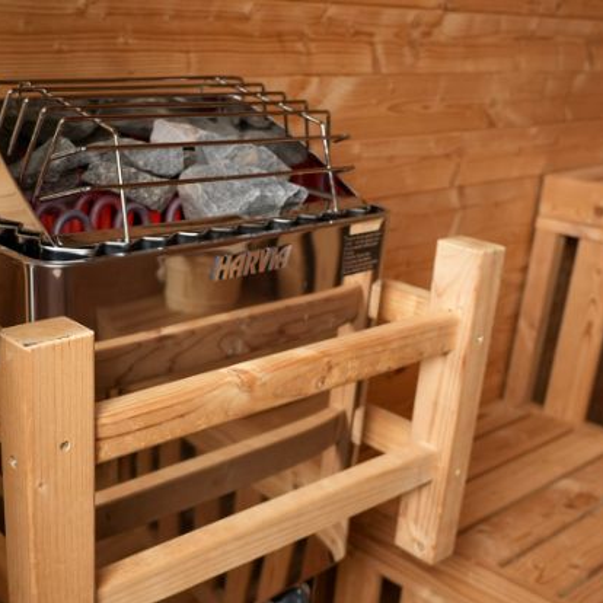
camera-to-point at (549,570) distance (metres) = 1.62
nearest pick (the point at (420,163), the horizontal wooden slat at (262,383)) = horizontal wooden slat at (262,383)
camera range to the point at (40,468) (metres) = 1.01
